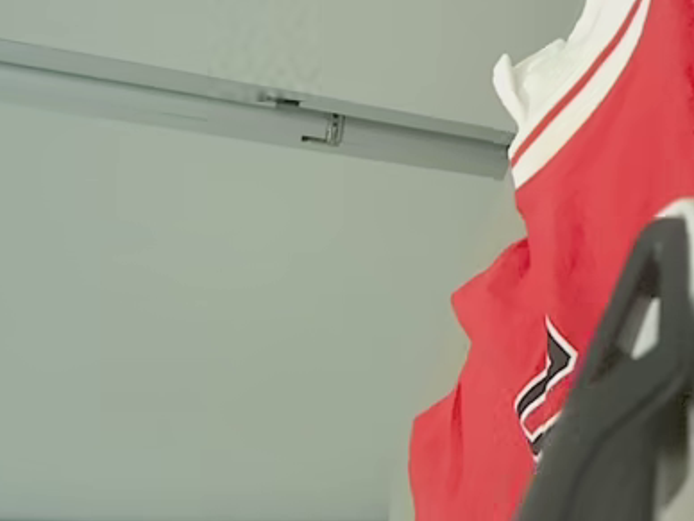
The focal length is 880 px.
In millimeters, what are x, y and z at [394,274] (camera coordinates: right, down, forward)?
(53, 16, 1019)

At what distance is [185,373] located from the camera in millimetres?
1176

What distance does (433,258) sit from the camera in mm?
998

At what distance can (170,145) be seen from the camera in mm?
878

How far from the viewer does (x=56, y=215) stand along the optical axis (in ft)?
3.143

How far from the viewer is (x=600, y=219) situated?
0.869ft

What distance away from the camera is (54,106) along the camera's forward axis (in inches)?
33.32

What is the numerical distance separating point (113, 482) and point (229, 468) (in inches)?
5.87

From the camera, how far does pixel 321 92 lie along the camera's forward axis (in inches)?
32.20

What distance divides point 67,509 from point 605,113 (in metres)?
1.310

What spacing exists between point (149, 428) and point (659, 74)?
3.671 ft

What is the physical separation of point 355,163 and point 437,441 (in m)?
0.464

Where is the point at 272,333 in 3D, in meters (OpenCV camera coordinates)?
(-0.076, 0.082, 1.110)

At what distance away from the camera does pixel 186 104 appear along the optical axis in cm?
83.6

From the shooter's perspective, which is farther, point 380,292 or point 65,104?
point 380,292

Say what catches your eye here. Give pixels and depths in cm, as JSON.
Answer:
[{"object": "garment", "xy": [592, 192], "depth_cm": 27.1}]
